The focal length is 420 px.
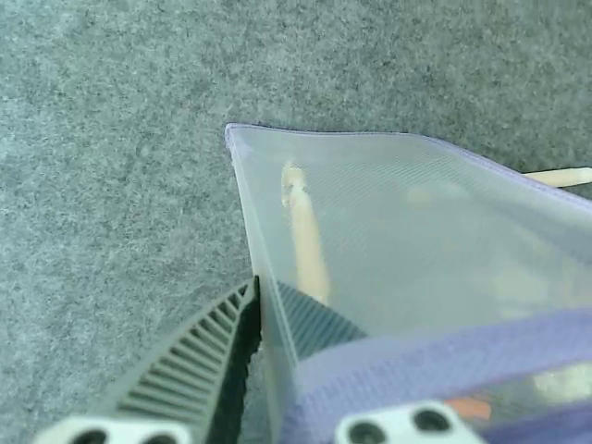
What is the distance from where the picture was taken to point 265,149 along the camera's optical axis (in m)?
0.21

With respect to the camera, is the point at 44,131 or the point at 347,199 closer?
the point at 347,199

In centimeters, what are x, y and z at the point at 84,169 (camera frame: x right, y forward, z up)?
(-12.1, 24.2, 3.0)

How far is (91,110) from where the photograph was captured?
0.789ft

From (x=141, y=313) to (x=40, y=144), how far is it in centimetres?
11.2

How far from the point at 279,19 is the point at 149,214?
14.2 centimetres

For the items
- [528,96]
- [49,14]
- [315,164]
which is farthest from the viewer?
[528,96]

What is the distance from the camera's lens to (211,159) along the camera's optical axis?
25.5 centimetres

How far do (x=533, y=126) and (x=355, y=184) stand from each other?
171 mm

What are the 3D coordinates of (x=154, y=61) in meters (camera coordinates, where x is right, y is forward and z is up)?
(-0.081, 0.244, 0.094)

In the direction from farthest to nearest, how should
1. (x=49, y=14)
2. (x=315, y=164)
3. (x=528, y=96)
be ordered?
(x=528, y=96), (x=49, y=14), (x=315, y=164)

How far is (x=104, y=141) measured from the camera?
243 millimetres

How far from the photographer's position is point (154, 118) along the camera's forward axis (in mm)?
247

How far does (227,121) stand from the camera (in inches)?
10.00

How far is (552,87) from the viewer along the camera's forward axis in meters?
0.29

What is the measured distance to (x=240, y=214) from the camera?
0.834 feet

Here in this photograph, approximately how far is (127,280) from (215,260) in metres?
0.05

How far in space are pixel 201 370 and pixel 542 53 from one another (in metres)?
0.32

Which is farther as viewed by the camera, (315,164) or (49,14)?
(49,14)

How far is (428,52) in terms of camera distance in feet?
0.90

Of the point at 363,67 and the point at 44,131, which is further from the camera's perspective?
the point at 363,67

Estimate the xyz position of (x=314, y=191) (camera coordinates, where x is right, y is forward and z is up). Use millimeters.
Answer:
(9, 196, 14)

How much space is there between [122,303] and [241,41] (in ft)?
0.57
